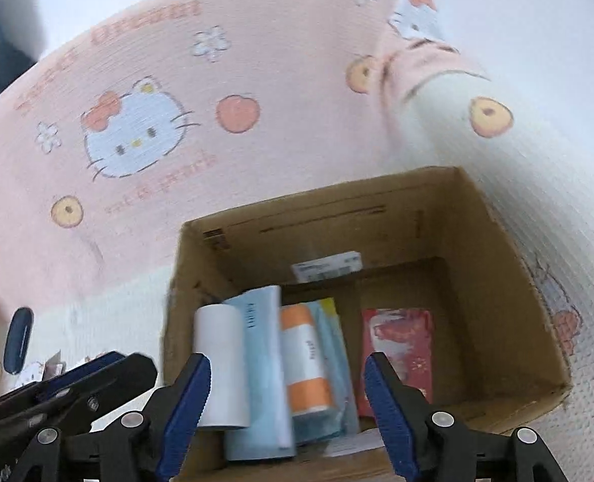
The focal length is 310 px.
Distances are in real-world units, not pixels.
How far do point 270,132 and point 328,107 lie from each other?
10.4cm

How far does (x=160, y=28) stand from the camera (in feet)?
1.129

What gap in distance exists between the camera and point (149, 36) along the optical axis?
34.6cm

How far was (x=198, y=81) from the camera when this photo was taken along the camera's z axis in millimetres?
412

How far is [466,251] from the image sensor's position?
29.3 cm

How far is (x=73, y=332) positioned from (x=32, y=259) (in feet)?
0.599

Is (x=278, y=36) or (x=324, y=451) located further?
(x=278, y=36)

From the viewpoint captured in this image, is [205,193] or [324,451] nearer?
[324,451]

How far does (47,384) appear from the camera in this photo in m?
0.113

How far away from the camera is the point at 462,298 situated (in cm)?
31.1

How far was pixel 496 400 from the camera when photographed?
21.7 cm

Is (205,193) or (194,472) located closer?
(194,472)

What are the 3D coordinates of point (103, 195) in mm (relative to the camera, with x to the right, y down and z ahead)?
(-334, -89, 459)

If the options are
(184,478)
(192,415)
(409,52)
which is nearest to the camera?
(192,415)

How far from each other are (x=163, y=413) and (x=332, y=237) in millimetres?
271

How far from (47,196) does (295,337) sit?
0.505 meters

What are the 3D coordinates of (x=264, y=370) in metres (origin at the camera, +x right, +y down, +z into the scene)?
(-0.026, 0.105, 0.234)

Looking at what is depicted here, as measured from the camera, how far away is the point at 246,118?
0.461 m

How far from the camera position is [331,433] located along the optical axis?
0.253m

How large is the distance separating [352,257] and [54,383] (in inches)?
12.21

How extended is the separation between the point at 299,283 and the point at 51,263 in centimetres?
50.2

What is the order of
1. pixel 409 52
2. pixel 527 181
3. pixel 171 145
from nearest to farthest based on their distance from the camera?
pixel 527 181 → pixel 409 52 → pixel 171 145

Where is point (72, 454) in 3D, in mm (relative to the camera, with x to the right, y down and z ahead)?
(-62, 56, 52)
